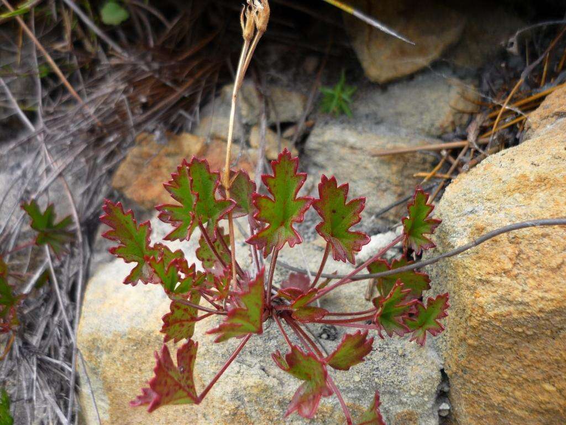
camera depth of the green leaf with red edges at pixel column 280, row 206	8.5 in
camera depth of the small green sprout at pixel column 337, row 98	12.0 in
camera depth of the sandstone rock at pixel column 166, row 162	12.3 in
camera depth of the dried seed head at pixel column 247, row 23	8.8 in
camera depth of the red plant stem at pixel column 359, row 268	9.0 in
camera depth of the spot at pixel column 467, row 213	9.1 in
